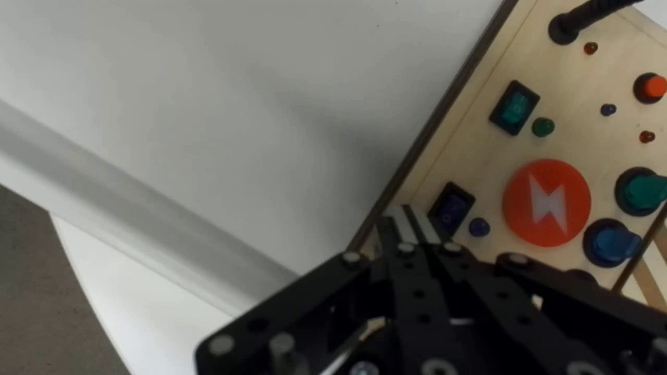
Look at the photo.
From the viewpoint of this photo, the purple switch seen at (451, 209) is 0.170 metres away.
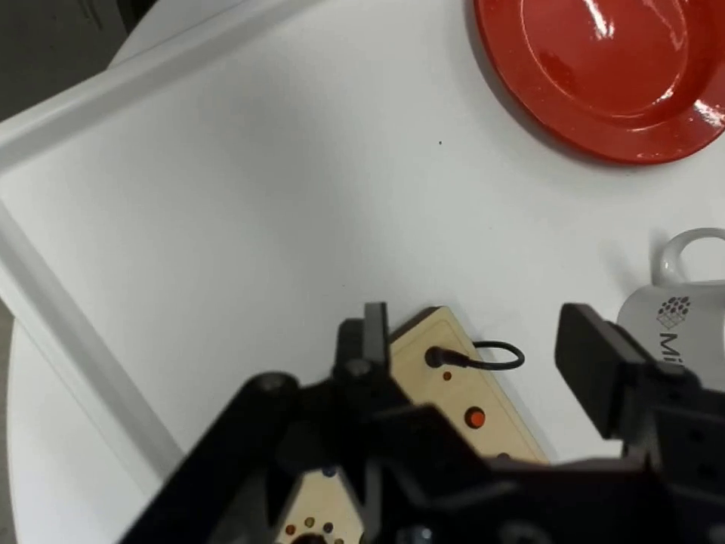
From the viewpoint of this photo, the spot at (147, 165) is 0.362 metres away.
